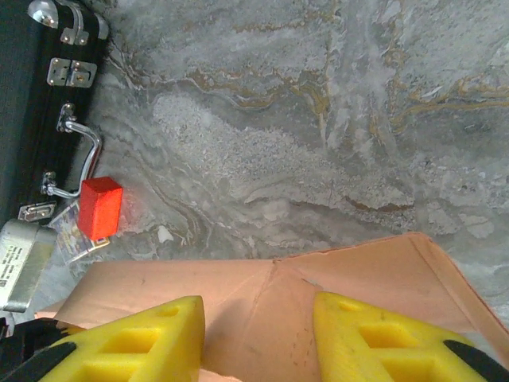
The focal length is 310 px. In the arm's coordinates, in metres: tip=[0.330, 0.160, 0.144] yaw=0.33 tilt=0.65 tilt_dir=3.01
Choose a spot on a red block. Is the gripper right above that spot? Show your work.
Red block: pixel (101, 208)
Going straight down, the gripper lands at: (270, 300)
Error right in the picture ~ -0.261 m
Error up in the picture ~ -0.017 m, ignoring height (the point only appears above the landing spot because of the viewpoint)
Picture right, in the arm's axes = (cos(yaw), sin(yaw)) = (cos(0.33), sin(0.33)) = (0.946, 0.324)
Picture up, in the arm's axes = (-sin(yaw), cos(yaw)) = (-0.324, 0.946)
Move = error right * picture right + error up * picture up = -0.261 * (0.946, 0.324) + (-0.017) * (-0.324, 0.946) = (-0.241, -0.101) m
Goal = tip + move = (0.330, 0.160) + (-0.241, -0.101) = (0.089, 0.059) m
Distance to move = sqrt((-0.241)**2 + (-0.101)**2) = 0.261 m
Lined up (within 0.02 m)? 0.261 >= 0.02, so no
